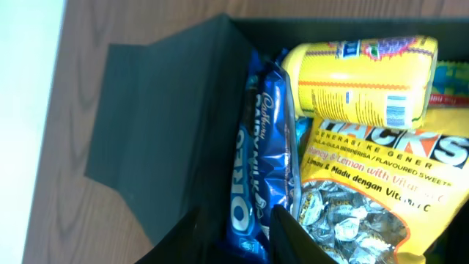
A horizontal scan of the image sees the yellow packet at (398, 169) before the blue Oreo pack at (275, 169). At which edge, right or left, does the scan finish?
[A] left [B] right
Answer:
[A]
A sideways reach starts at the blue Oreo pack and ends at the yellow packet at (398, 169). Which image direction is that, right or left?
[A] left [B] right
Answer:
[B]
